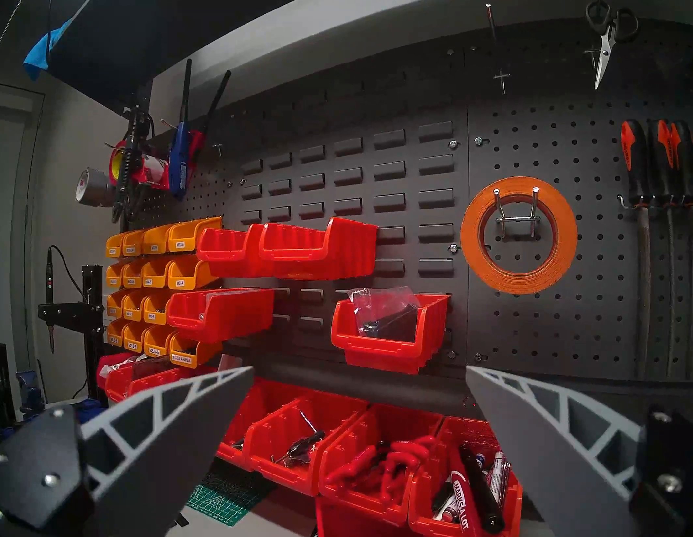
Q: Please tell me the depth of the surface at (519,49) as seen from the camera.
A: about 404 mm
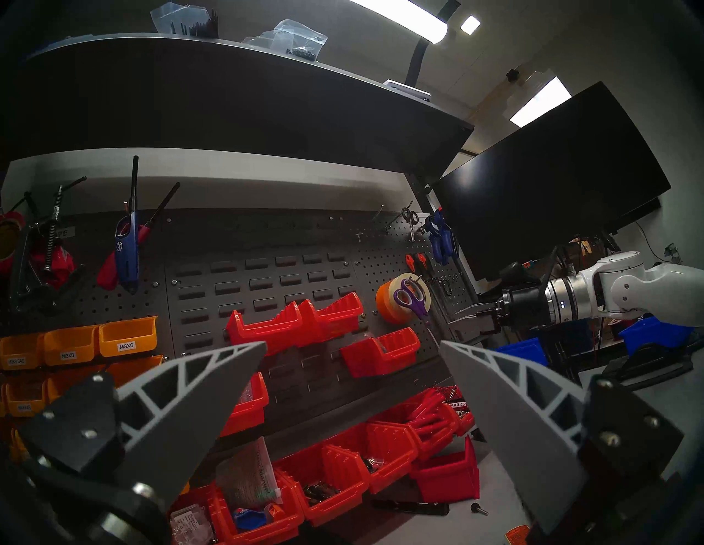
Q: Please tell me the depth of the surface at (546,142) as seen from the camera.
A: about 656 mm
